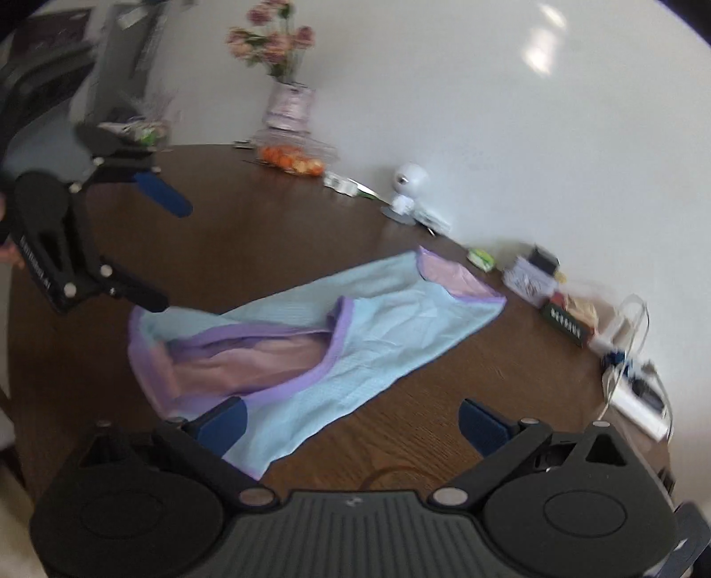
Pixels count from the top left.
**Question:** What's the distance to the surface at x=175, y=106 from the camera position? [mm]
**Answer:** 1542 millimeters

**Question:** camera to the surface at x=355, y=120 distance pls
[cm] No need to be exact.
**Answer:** 77 centimeters

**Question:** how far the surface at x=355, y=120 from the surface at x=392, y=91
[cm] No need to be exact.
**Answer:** 14 centimeters

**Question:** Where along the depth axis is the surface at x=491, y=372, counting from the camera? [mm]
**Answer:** 266 millimeters

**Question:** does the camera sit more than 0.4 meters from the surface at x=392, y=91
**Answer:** Yep

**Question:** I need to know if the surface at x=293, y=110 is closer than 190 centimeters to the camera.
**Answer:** Yep

